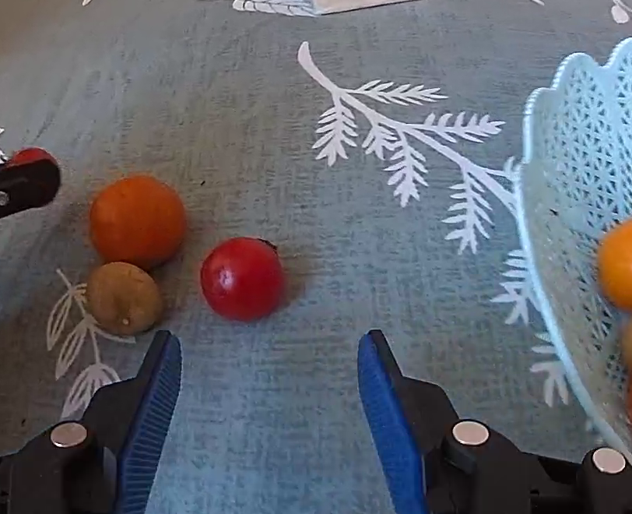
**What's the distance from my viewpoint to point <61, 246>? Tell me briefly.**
It's roughly 7.7 inches from the lens.

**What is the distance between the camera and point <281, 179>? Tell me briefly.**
8.3 inches.

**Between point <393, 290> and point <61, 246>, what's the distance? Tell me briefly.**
~5.7 inches

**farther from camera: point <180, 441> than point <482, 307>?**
no

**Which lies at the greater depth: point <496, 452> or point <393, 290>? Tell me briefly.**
Point <393, 290> is further away.

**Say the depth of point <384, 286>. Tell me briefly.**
I'd estimate 6.9 inches.

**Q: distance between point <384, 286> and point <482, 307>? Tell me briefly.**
Best guess: 1.5 inches.

